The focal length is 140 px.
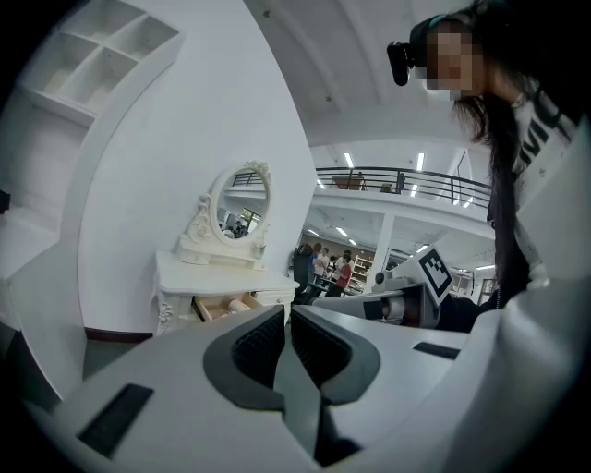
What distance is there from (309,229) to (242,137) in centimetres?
501.2

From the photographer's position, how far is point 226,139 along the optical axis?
0.777 meters

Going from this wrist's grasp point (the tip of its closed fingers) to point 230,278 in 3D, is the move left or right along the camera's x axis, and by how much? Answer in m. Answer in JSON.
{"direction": "left", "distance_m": 0.368}

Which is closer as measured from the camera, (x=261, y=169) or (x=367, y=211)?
(x=261, y=169)

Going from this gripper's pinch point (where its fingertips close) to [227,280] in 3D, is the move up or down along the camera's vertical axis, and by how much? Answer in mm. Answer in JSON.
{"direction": "down", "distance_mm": 187}

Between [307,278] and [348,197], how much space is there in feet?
7.465

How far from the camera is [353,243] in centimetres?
504.2

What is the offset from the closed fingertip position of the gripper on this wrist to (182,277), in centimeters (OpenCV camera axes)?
(-48.9, 12.6, 38.9)

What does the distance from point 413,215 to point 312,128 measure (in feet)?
13.851

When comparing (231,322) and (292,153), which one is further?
(292,153)

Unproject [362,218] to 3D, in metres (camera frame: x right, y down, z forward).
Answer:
(1.846, -0.479, 3.488)

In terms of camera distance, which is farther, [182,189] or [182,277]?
[182,189]

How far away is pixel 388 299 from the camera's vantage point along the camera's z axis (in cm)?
12.3

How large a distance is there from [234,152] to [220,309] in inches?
38.58

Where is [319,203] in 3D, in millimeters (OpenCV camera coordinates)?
(692, -851, 3536)

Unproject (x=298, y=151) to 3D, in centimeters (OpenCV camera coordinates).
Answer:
(5.7, -90.2, 133.8)

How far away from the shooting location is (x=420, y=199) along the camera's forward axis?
2.249 metres

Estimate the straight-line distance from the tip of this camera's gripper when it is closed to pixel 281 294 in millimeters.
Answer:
890

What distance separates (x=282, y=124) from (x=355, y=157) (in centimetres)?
467.0

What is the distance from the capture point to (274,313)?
91mm

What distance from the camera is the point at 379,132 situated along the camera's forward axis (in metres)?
3.256

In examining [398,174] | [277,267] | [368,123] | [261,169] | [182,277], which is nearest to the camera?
[182,277]

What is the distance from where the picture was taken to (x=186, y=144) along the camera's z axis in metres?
0.608

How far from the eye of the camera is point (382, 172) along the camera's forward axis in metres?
3.129

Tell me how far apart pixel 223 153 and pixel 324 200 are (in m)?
2.992

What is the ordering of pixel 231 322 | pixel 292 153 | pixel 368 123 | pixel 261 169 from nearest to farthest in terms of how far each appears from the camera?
pixel 231 322 → pixel 261 169 → pixel 292 153 → pixel 368 123

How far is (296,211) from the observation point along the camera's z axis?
1549mm
